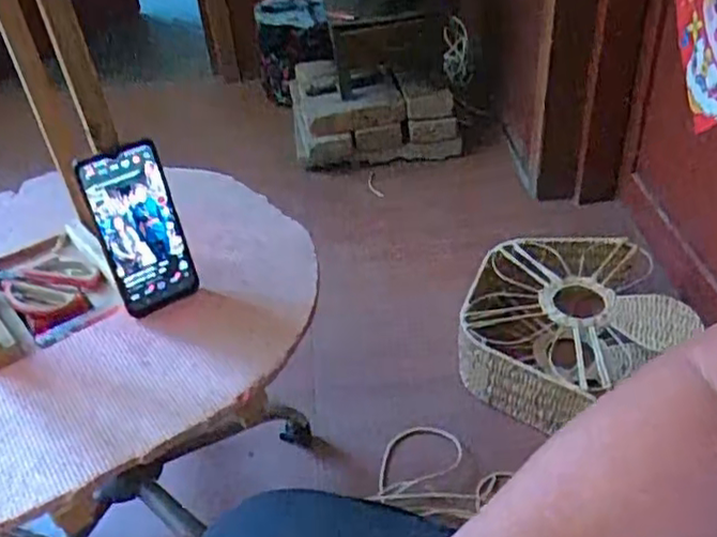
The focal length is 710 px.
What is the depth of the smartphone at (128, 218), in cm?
65.6
